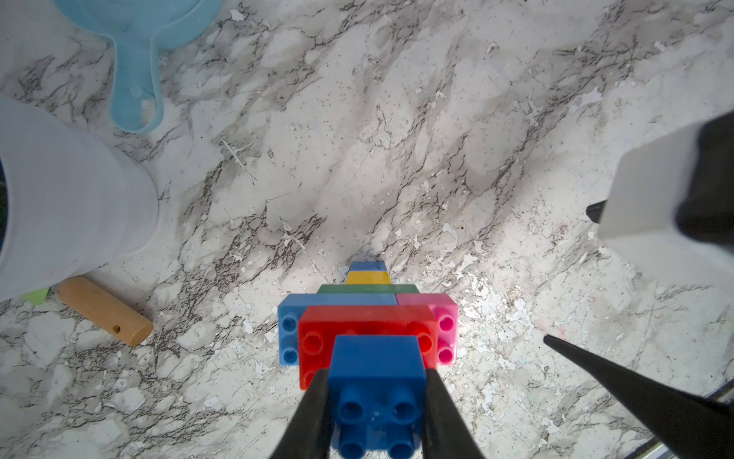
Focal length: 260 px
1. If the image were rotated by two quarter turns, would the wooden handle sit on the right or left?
right
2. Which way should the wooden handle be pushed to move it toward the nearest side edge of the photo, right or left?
left
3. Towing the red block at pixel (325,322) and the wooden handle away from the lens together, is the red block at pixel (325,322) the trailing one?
yes
